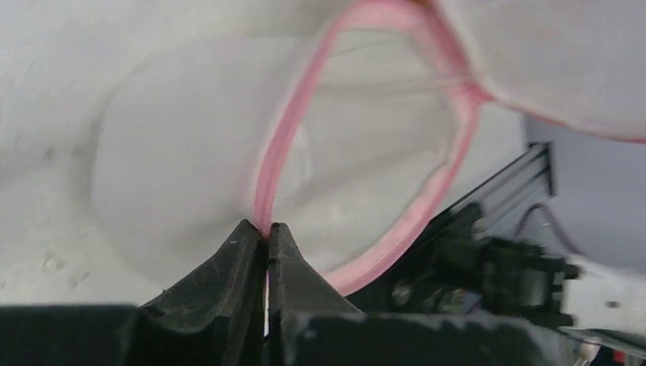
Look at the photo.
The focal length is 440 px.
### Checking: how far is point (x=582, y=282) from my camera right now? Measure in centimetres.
Roughly 43 centimetres.

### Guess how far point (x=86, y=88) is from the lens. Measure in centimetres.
28 centimetres from the camera.

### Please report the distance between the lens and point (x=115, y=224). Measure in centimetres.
I'd say 30 centimetres.

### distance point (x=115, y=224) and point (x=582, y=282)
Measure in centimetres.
Approximately 41 centimetres.

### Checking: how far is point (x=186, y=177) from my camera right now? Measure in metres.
Close to 0.30 metres.

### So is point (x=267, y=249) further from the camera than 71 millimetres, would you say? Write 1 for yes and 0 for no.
1

